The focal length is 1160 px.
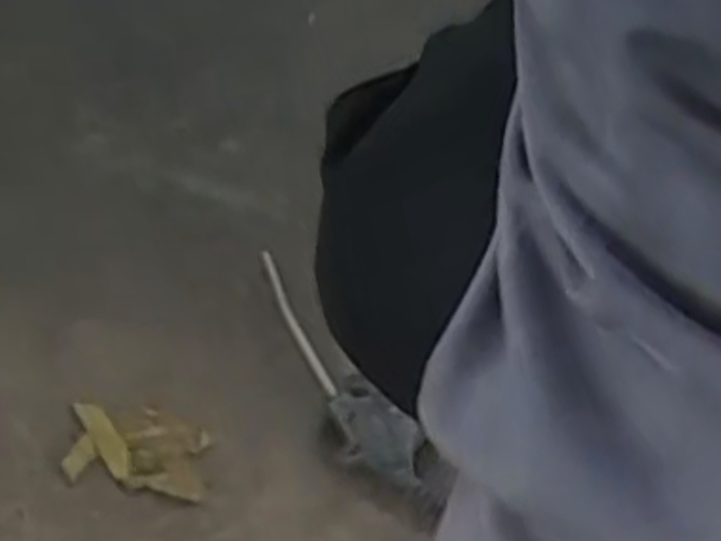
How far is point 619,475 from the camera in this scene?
266 mm

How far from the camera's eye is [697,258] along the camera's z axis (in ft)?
0.823

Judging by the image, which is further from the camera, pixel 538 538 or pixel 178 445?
pixel 178 445

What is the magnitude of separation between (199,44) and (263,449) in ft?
0.855

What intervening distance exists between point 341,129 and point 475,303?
0.102m

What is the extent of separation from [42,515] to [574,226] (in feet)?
1.532

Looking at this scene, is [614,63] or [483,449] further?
[483,449]

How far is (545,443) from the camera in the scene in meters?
0.277

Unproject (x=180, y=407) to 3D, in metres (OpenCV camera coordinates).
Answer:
(-0.104, 0.079, 0.664)

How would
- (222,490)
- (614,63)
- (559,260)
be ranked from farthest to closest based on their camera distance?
1. (222,490)
2. (559,260)
3. (614,63)

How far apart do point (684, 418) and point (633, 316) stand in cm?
2.5

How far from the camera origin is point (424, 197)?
383mm

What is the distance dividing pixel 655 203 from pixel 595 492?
69mm

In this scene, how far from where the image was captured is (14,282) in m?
0.699

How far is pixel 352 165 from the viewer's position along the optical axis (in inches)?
13.78

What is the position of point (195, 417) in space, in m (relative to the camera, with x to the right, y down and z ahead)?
(-0.095, 0.085, 0.666)

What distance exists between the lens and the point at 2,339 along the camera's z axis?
2.171 ft

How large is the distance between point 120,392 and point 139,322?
0.154ft

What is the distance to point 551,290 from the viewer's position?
0.277 m

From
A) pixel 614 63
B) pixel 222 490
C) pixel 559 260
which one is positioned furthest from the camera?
pixel 222 490

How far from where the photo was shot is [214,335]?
689 millimetres

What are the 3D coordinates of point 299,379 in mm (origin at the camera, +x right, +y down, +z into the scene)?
(-37, 66, 705)

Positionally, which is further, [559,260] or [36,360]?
[36,360]
